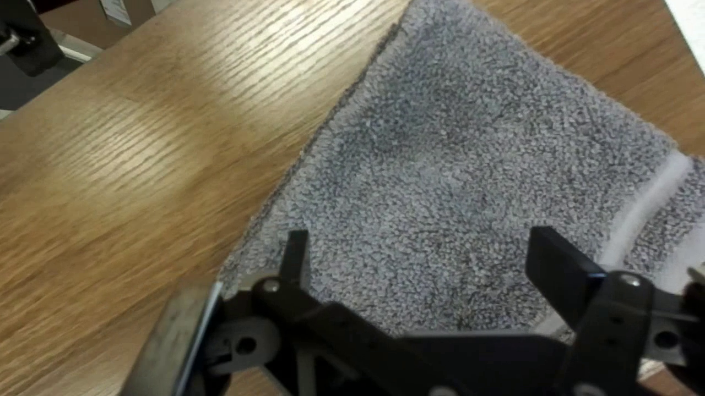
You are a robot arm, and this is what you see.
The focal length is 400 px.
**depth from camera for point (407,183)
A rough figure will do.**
about 202mm

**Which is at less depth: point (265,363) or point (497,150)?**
point (265,363)

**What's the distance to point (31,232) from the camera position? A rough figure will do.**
about 206mm

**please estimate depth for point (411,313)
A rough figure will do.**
about 210mm

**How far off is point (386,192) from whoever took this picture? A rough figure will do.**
about 202mm

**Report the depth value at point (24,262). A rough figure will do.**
about 208mm

